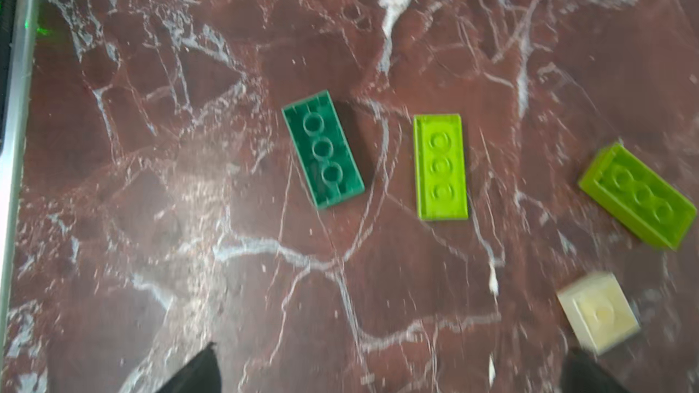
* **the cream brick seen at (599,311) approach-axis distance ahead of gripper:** 10.3 cm
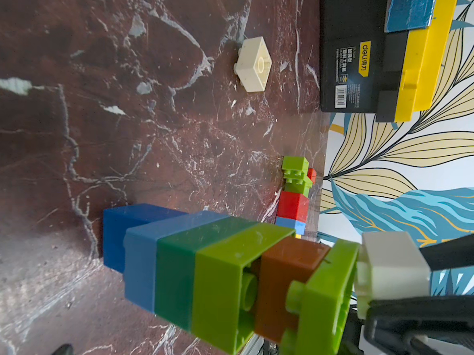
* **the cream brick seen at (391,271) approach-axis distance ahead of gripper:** 1.9 cm
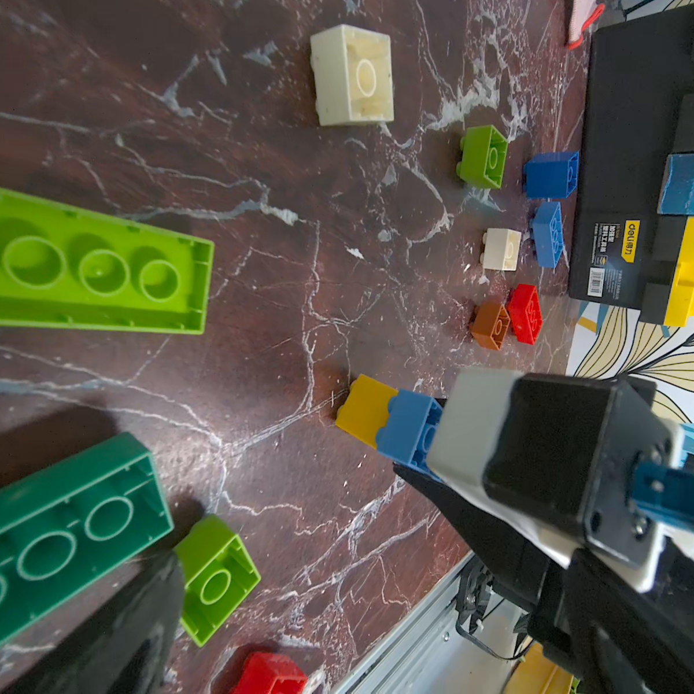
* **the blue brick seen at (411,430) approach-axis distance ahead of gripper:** 8.6 cm
